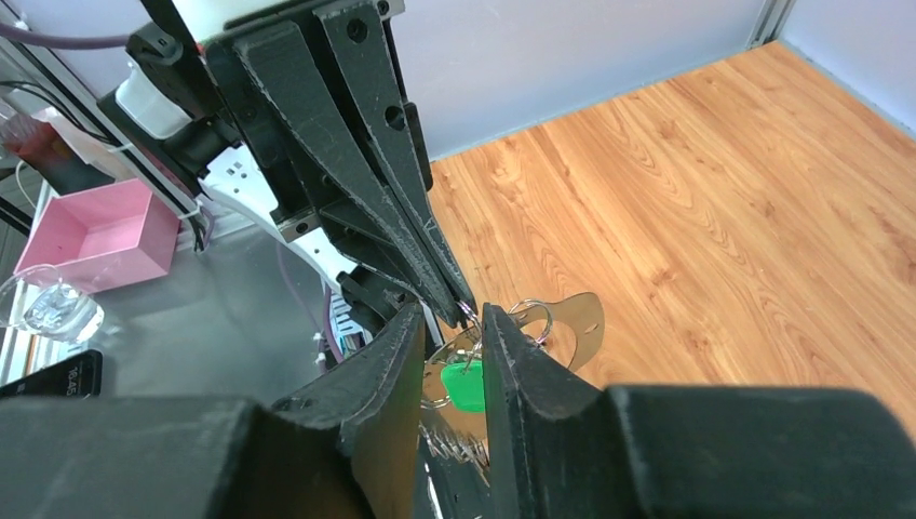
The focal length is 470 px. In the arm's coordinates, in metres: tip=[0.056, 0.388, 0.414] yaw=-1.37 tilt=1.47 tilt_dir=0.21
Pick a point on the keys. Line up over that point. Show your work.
Keys: pixel (467, 387)
Where the gripper would land: (500, 488)
Gap right in the image ≈ 0.004 m
Gap up in the image ≈ -0.010 m (measured in the arm's xy plane; from this camera angle, the point appears above the landing spot)
Image right, in the arm's axes = (cos(yaw), sin(yaw)) = (cos(-1.37), sin(-1.37)) = (0.199, -0.980)
Image up, in the arm's axes = (-sin(yaw), cos(yaw)) = (0.980, 0.199)
Move = gap right × image right + gap up × image up = 0.004 × (0.199, -0.980) + (-0.010) × (0.980, 0.199) = (-0.009, -0.006) m
Target = tip + move = (0.056, 0.388) + (-0.009, -0.006) = (0.047, 0.382) m
Distance to move = √((-0.009)² + (-0.006)²) = 0.011 m
Already lined up (within 0.02 m)? 0.011 < 0.02, so yes
